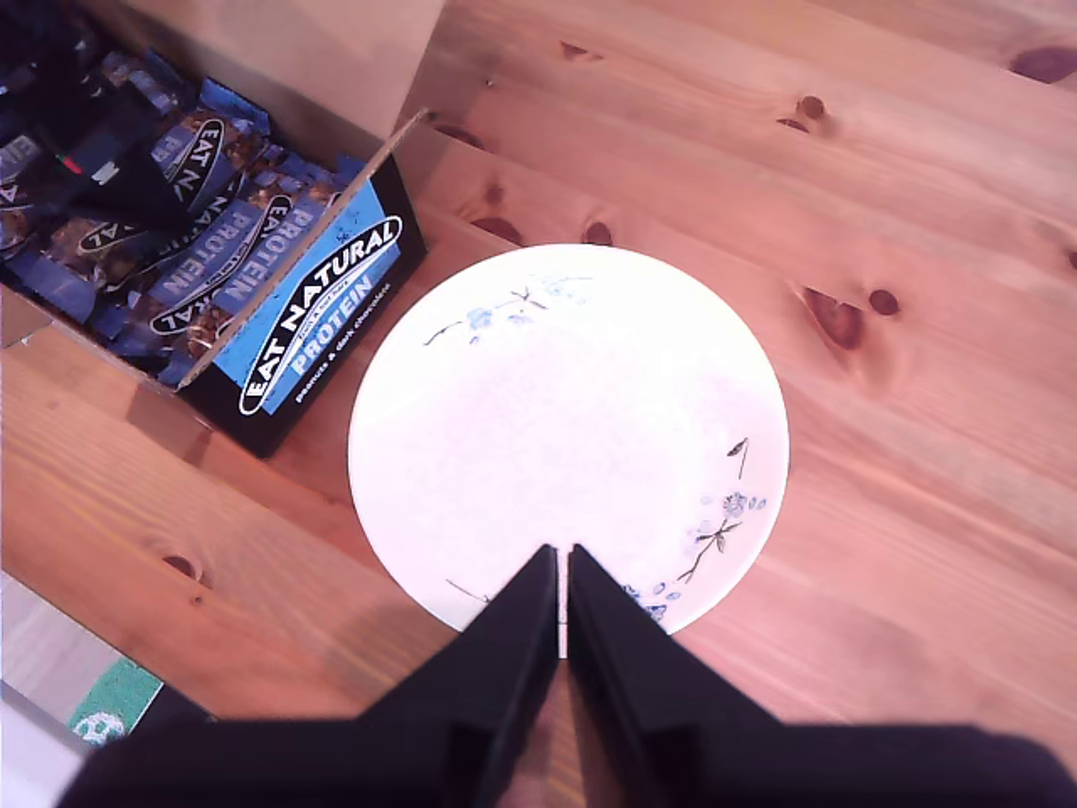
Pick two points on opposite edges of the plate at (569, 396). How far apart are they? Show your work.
Actual size ~ 19.3 cm
Edge pixels: (350, 435), (786, 438)
Size in pixels = sqrt((786 - 350)**2 + (438 - 435)**2) = 436 px
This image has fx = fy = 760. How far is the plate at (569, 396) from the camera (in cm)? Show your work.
Depth = focal length * actual size / size in pixels = 760 * 19.3 / 436 = 33.6 cm
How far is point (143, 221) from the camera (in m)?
0.346
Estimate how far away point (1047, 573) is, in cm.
33.6
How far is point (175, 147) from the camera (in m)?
0.378
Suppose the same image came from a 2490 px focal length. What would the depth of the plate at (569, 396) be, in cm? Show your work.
Depth = focal length * actual size / size in pixels = 2490 * 19.3 / 436 = 110.2 cm
